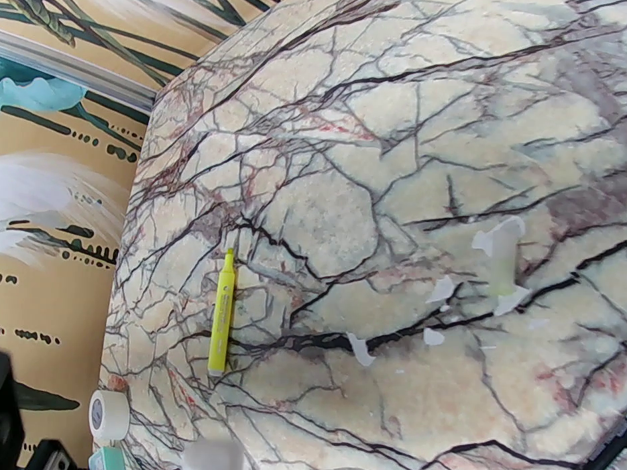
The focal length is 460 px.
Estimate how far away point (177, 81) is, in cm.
69.1
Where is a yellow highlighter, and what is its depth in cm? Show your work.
Position in the image: (222, 320)
Opposite edges: (215, 375), (231, 249)
Apparent span = √((231 - 215)² + (375 - 249)²) = 127 px
Physical span ≈ 12.1 cm
Depth = focal length × physical span / apparent span = 460 × 12.1 / 127 = 43.8 cm
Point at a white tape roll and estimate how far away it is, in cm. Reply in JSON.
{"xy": [108, 406], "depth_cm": 53.9}
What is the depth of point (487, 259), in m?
0.250
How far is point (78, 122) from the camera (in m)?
0.731
